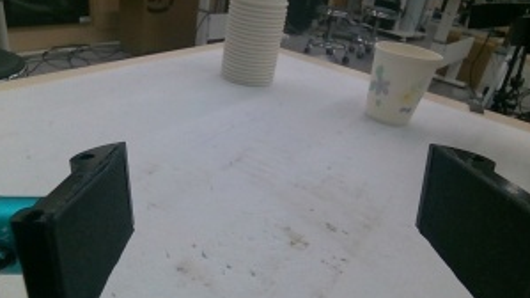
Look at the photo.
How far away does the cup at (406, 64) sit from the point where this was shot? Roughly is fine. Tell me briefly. I'd estimate 0.40 m.
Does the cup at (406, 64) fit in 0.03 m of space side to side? No
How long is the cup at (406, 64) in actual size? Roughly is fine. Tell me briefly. around 0.10 m
